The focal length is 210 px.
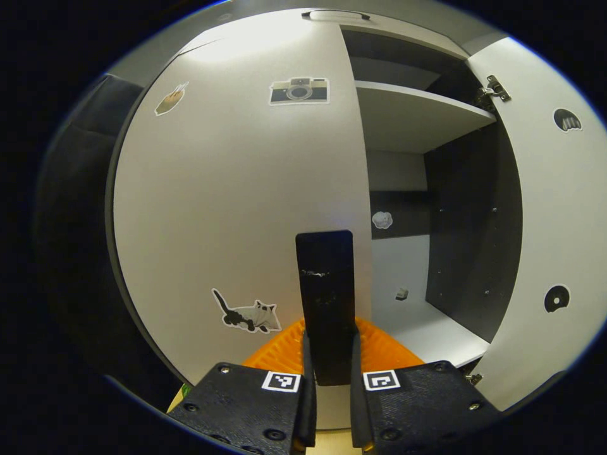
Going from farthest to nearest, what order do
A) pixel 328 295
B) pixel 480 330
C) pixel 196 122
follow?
pixel 480 330 > pixel 196 122 > pixel 328 295

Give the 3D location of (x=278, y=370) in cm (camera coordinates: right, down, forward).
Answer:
(-1.5, 7.9, 7.5)

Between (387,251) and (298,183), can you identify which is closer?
(298,183)

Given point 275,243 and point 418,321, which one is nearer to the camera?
point 275,243

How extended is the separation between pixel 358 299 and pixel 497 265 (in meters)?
0.262

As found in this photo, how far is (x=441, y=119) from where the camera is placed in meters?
0.214

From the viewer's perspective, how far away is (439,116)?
0.681 feet

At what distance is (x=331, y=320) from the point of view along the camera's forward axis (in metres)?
0.108

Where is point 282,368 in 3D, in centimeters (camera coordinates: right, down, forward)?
(-1.4, 7.9, 7.7)

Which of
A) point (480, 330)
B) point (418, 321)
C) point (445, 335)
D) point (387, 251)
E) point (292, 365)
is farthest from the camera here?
point (387, 251)

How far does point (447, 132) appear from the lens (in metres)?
0.255

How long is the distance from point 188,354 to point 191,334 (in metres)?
0.044

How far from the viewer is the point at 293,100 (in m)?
0.133

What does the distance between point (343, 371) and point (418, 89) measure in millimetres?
578

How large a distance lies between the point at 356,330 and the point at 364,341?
11mm

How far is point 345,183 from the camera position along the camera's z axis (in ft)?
0.452

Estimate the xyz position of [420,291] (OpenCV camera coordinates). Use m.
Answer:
(0.306, 0.194, 0.446)

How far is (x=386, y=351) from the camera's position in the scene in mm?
85

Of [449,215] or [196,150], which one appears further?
[449,215]

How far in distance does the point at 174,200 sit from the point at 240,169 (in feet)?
0.209

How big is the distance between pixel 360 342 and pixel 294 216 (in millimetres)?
103

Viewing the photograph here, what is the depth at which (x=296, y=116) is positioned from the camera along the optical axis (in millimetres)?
134

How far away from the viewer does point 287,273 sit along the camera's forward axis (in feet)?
0.469
